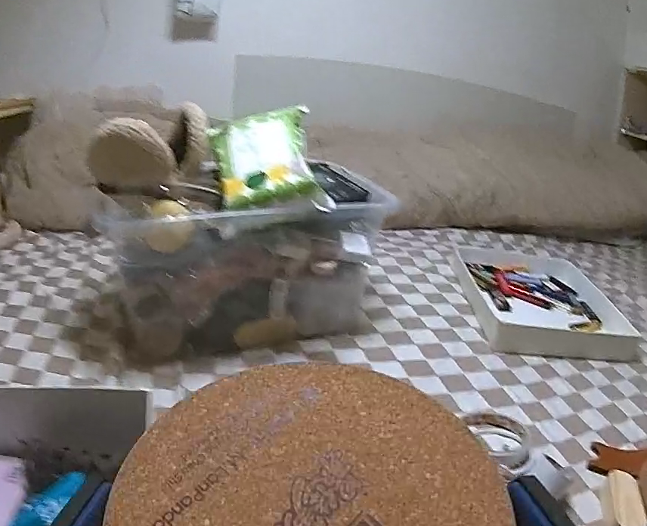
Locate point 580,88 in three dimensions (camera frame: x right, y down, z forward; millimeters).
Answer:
(923, -680, 1430)

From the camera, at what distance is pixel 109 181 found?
0.510 metres

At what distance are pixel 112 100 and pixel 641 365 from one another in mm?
1275

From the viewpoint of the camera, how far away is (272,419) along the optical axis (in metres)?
0.109

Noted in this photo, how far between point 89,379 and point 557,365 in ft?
2.104

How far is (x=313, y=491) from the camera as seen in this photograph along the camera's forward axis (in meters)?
0.093

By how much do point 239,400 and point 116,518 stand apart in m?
0.043

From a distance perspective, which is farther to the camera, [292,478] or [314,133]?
[314,133]

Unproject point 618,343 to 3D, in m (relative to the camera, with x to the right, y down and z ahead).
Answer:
(0.468, 0.105, 0.620)

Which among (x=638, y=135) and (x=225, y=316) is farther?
(x=638, y=135)

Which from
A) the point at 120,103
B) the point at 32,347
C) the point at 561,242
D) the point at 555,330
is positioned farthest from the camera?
the point at 561,242

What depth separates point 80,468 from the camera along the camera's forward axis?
0.260 metres

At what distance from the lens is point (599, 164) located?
1.308m

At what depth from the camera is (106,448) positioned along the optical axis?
12.33 inches

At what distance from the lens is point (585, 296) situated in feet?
2.680

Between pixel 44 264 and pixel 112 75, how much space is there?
674 mm

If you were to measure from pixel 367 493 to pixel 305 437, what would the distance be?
2.1 centimetres

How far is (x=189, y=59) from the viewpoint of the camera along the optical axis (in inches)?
46.91

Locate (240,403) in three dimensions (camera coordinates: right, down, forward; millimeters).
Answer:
(-21, 35, 112)

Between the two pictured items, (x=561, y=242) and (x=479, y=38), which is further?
(x=479, y=38)

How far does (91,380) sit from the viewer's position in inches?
19.44

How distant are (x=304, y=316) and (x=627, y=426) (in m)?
0.464

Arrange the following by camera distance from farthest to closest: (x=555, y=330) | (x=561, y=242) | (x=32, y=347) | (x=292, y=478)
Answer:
(x=561, y=242) > (x=555, y=330) > (x=32, y=347) > (x=292, y=478)
